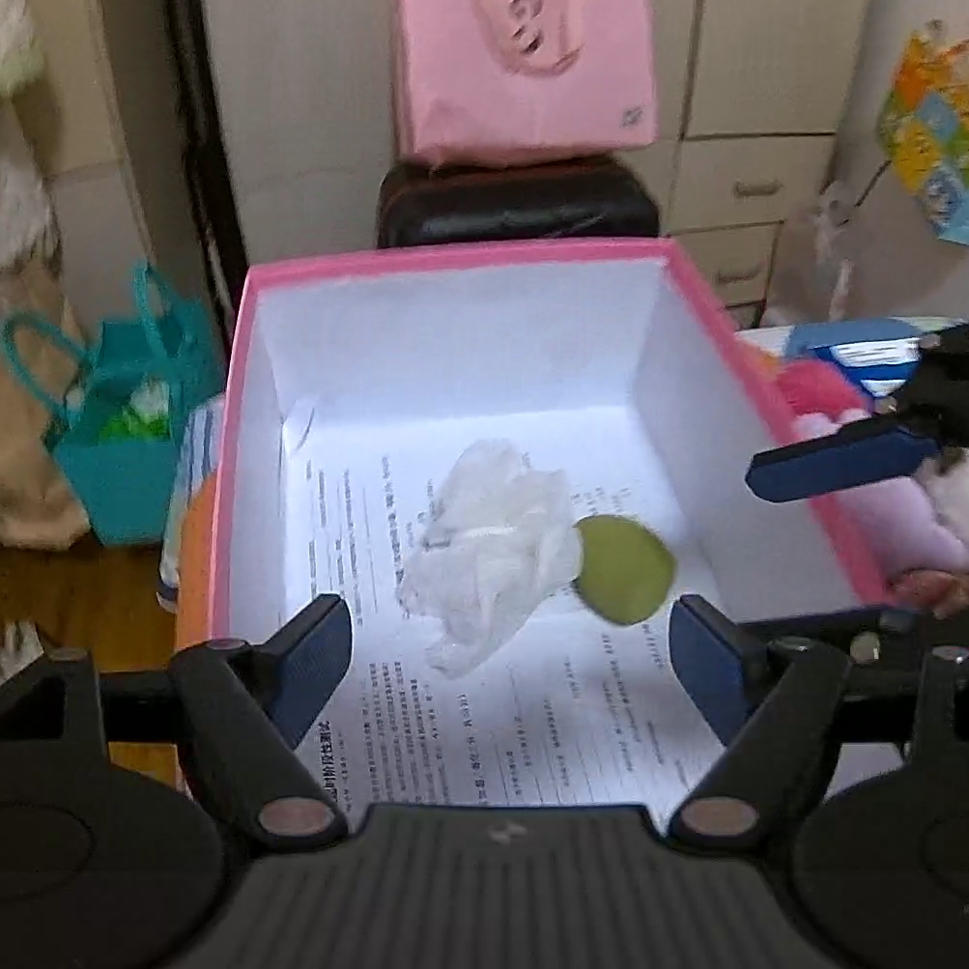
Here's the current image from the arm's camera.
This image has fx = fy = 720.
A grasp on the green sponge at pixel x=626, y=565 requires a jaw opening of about 0.042 m.
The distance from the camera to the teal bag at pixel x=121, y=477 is 0.820 m.
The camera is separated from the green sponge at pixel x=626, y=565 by 0.303 m.
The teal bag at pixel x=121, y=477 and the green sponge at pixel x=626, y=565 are 0.743 m apart.
